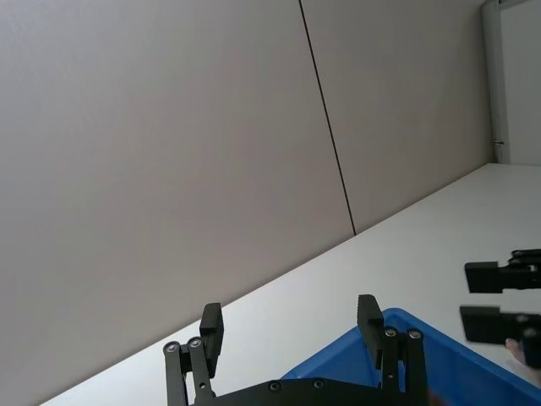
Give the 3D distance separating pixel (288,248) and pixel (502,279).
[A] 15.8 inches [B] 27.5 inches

[A]

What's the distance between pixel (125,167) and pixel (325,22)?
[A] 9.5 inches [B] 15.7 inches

[B]

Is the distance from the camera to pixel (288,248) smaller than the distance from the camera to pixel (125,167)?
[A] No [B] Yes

[A]

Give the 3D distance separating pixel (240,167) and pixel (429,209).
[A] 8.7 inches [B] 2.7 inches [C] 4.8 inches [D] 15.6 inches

[D]

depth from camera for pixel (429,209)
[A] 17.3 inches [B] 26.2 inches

[B]

